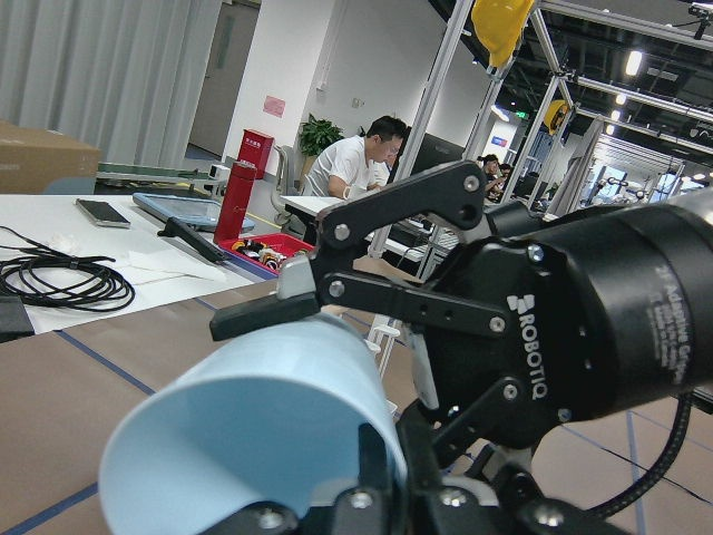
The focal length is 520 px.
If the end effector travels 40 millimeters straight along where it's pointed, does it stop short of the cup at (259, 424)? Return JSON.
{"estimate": false}
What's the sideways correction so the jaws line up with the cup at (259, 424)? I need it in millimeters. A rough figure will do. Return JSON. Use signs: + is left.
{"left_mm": 49}
